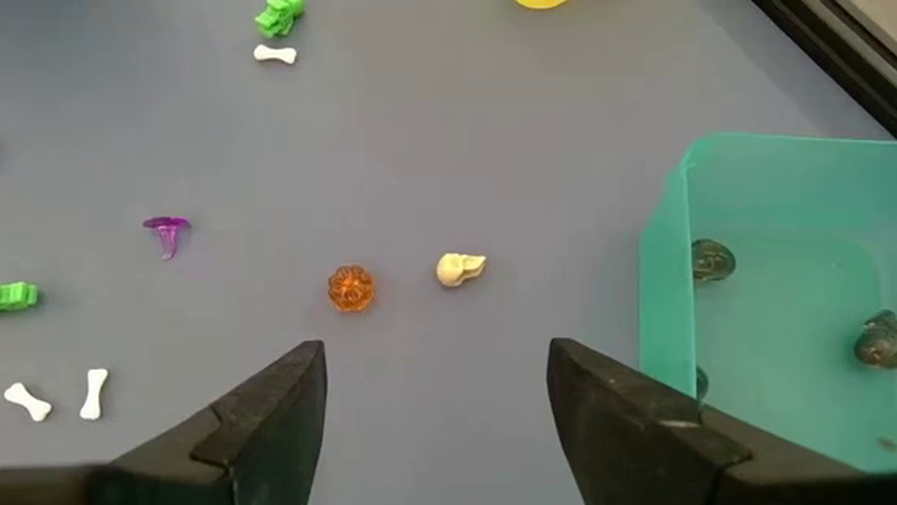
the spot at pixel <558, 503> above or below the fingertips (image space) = below
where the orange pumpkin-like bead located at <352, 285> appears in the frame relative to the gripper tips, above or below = above
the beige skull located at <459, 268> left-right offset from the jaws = right: 0.024 m
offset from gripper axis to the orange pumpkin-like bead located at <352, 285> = left: 0.028 m and down: 0.036 m
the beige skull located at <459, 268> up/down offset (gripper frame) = down: 0.026 m
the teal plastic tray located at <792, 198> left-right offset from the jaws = right: 0.173 m
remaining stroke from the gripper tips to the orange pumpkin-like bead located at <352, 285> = 0.145 m
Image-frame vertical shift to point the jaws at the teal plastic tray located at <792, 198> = up
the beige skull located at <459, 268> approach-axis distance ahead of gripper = 0.144 m
